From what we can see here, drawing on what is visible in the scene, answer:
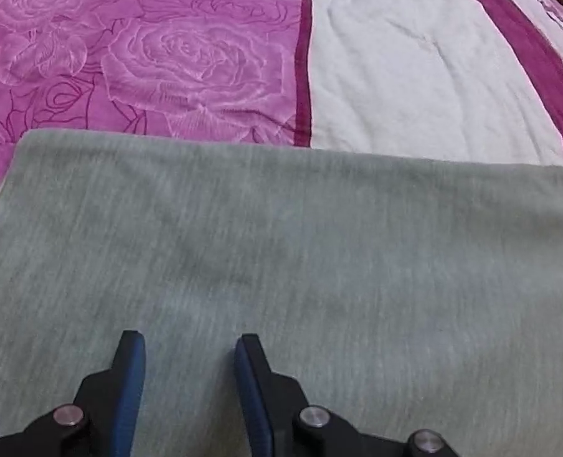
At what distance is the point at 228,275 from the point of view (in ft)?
0.45

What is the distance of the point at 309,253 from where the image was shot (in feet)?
0.49

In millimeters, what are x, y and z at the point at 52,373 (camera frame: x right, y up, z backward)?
(-72, -47, -100)

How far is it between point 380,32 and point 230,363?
28.4 centimetres

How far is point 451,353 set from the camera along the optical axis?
0.15 metres

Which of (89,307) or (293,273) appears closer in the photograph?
(89,307)

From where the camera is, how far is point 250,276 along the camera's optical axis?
0.453 feet

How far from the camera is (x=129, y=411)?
81mm

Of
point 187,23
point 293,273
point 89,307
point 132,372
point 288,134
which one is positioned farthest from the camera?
point 187,23

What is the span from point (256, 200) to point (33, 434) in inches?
4.60

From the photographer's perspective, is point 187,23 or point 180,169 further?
point 187,23

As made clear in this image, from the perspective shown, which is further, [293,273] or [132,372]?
[293,273]

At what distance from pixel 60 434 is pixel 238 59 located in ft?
0.67

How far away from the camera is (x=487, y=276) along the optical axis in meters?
0.17

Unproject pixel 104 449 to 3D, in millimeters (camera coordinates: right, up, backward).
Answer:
(-34, -46, -62)

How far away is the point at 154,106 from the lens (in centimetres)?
16.9

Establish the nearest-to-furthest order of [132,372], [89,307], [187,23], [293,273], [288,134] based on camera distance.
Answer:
[132,372] < [89,307] < [293,273] < [288,134] < [187,23]

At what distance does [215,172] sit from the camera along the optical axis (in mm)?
152

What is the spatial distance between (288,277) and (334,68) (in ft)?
0.49

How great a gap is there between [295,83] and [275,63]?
19mm

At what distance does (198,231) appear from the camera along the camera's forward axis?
0.457 ft

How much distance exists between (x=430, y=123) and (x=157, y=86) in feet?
0.56

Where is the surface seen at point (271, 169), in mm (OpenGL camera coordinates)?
(-4, 25, -162)
